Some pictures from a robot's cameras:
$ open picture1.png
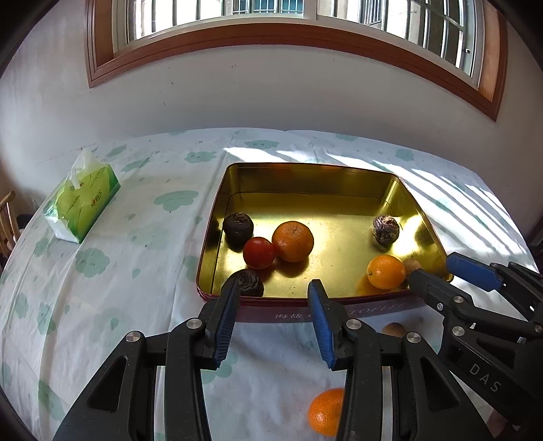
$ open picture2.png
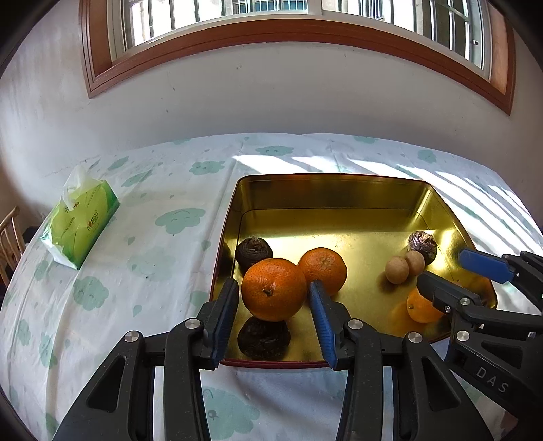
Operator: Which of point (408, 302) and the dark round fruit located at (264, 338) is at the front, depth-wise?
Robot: the dark round fruit located at (264, 338)
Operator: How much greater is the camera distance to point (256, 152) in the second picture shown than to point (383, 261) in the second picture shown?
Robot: 0.170m
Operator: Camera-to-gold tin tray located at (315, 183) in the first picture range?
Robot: 0.274m
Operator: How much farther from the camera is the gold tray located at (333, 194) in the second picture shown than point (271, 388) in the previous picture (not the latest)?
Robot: 0.099m
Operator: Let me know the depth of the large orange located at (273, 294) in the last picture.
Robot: 0.106m
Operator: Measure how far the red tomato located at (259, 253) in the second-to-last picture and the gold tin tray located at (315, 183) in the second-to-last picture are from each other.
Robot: 0.138m
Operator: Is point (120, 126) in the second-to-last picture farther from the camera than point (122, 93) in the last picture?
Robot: yes
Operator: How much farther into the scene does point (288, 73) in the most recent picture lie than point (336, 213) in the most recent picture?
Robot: 0.178m
